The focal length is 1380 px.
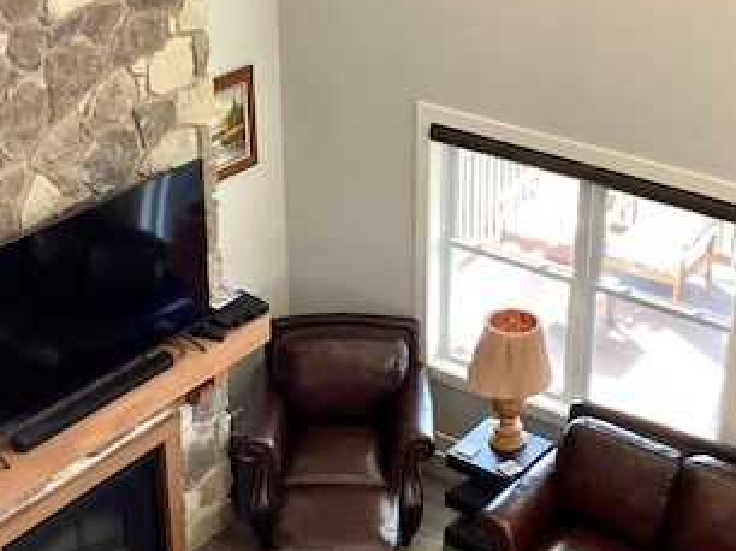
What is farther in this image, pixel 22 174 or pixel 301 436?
pixel 301 436

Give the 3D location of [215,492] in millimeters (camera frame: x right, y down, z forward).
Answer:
(-724, 1032, 6702)

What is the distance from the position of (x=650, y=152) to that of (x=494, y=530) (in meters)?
1.74

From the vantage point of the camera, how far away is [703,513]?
5757 mm

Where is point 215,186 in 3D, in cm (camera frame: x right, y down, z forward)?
(-69, -40, 630)

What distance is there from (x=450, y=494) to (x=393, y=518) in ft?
1.36

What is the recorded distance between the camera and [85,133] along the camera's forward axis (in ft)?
18.2

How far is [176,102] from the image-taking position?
593 centimetres

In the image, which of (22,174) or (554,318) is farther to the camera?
(554,318)

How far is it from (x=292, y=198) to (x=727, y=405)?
8.37ft

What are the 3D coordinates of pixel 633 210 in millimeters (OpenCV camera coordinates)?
(1210, -295, 6205)

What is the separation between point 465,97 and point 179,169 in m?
1.40

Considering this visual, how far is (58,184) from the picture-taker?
18.1 feet

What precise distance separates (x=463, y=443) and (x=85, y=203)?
7.04ft

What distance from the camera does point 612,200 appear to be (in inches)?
245

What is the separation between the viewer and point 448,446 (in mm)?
7251

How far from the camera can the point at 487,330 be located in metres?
6.22

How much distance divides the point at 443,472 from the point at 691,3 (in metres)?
2.90

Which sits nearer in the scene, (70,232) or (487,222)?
(70,232)

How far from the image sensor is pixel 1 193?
17.3ft

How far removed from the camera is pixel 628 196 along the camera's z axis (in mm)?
6113
